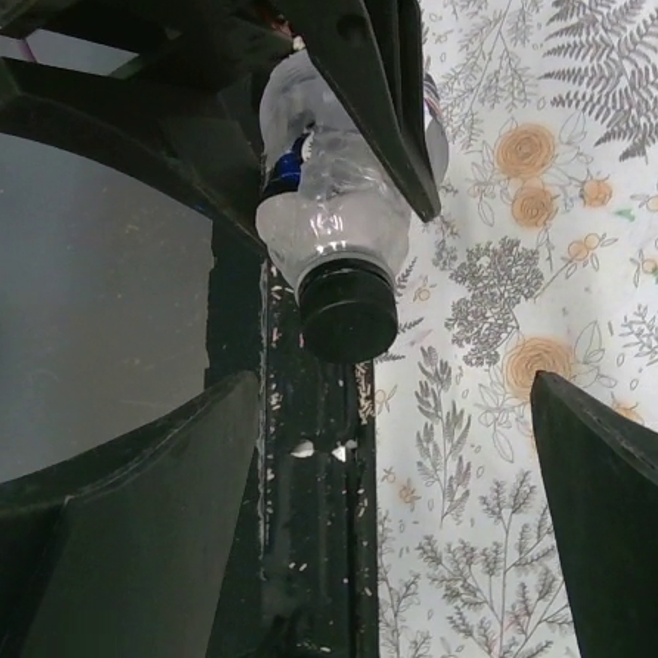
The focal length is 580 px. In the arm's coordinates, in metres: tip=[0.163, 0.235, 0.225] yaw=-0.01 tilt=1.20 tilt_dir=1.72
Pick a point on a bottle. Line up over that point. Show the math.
Bottle: at (332, 216)
Spot straight below the gripper: (536, 444)
Gap right in the picture ~ -0.027 m
Gap up in the picture ~ 0.058 m
Picture right, in the arm's axes = (cos(yaw), sin(yaw)) = (cos(-0.01), sin(-0.01)) = (1.000, -0.010)
Picture up, in the arm's axes = (-sin(yaw), cos(yaw)) = (0.010, 1.000)
Move = gap right * picture right + gap up * picture up = -0.027 * (1.000, -0.010) + 0.058 * (0.010, 1.000) = (-0.026, 0.058) m
New position = tip + move = (0.163, 0.235) + (-0.026, 0.058) = (0.137, 0.293) m
Length of the move = sqrt((-0.026)**2 + 0.058**2) = 0.064 m
Lined up before moving (within 0.02 m)? 0.064 >= 0.02, so no
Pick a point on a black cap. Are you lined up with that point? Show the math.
Black cap: at (345, 295)
Spot straight below the gripper: (536, 444)
Gap right in the picture ~ -0.018 m
Gap up in the picture ~ 0.028 m
Picture right, in the arm's axes = (cos(yaw), sin(yaw)) = (cos(-0.01), sin(-0.01)) = (1.000, -0.010)
Picture up, in the arm's axes = (-sin(yaw), cos(yaw)) = (0.010, 1.000)
Move = gap right * picture right + gap up * picture up = -0.018 * (1.000, -0.010) + 0.028 * (0.010, 1.000) = (-0.018, 0.028) m
New position = tip + move = (0.163, 0.235) + (-0.018, 0.028) = (0.145, 0.263) m
Length of the move = sqrt((-0.018)**2 + 0.028**2) = 0.033 m
Lined up (within 0.02 m)? 0.033 >= 0.02, so no
